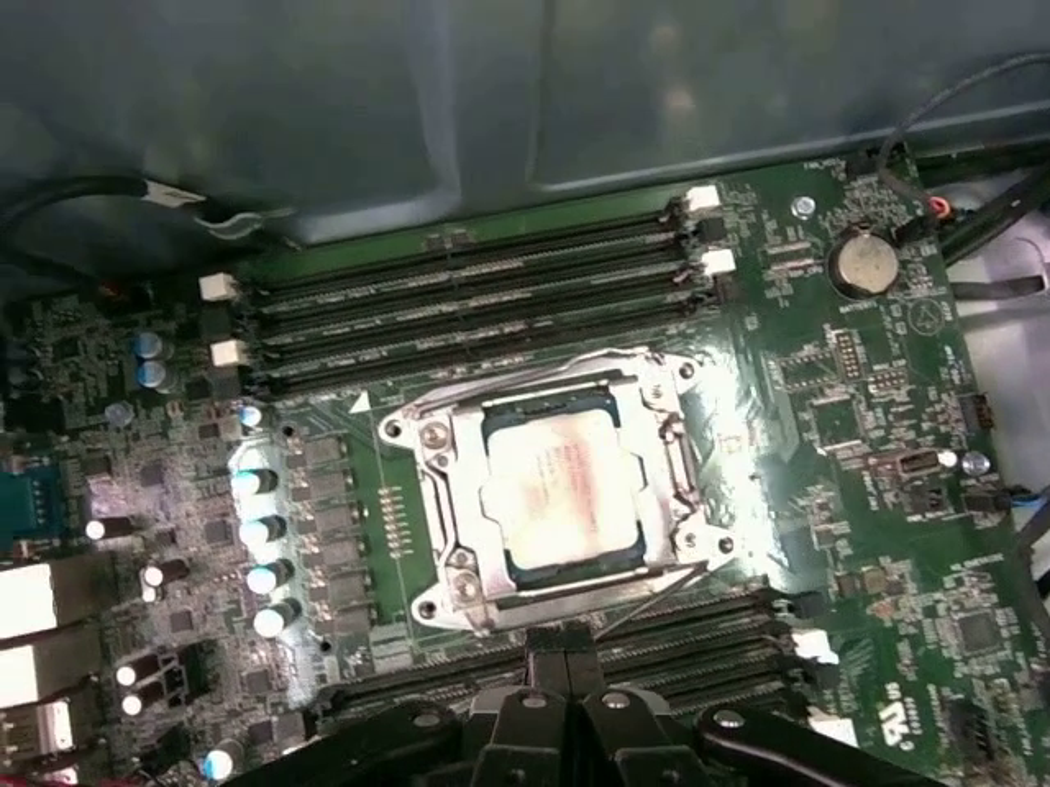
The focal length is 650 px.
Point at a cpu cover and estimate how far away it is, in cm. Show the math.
Position in the image: (460, 492)
Edges: (427, 520), (695, 457)
Size in the image = √((695 - 427)² + (520 - 457)²) = 275 px
Real size ≈ 8.4 cm
Distance = focal length × real size / size in the image = 650 × 8.4 / 275 = 19.9 cm
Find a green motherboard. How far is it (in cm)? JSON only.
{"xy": [853, 492], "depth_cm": 20.7}
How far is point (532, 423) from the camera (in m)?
0.197
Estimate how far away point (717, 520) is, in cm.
20.4
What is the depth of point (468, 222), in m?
0.210
